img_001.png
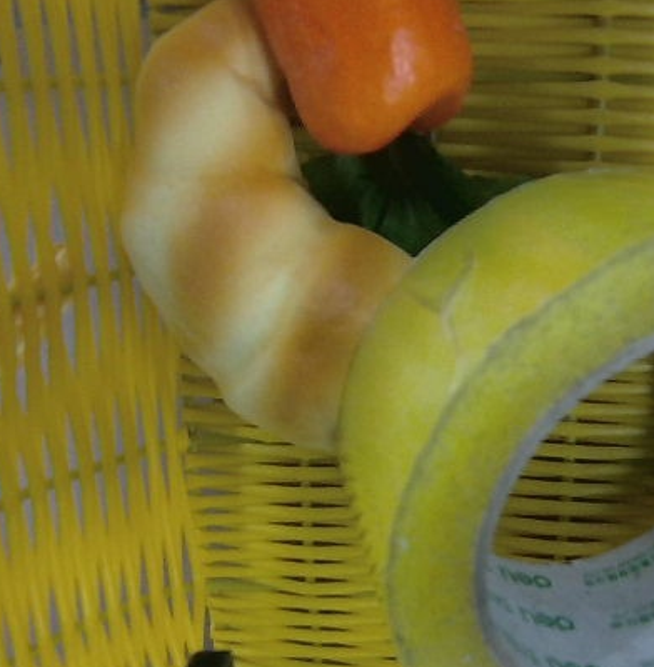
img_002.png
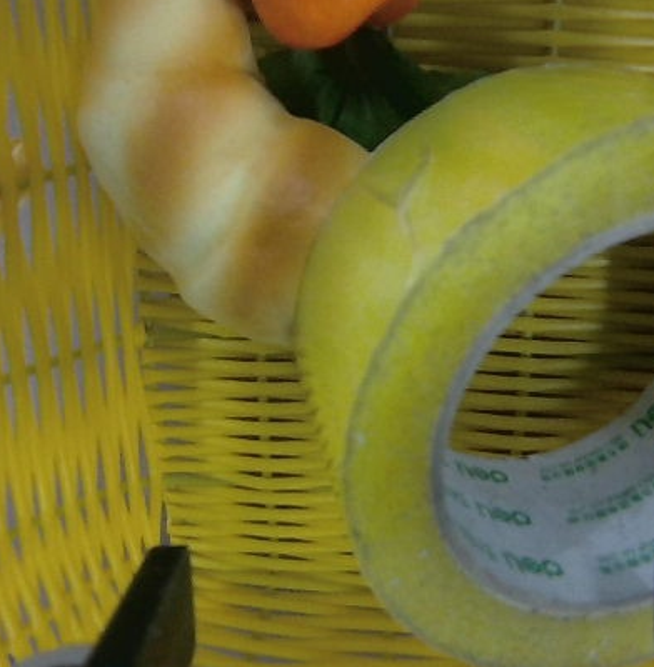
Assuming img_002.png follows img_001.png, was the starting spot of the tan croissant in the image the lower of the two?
Yes
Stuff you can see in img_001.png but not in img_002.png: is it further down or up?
Up
